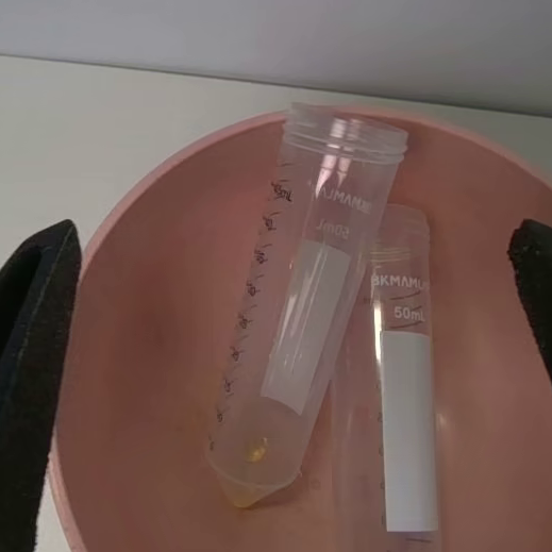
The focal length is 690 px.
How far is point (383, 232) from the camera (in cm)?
20.4
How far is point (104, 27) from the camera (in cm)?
25.5
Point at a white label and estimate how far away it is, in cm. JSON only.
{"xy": [404, 347], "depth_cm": 18.9}
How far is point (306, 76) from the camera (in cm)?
27.5
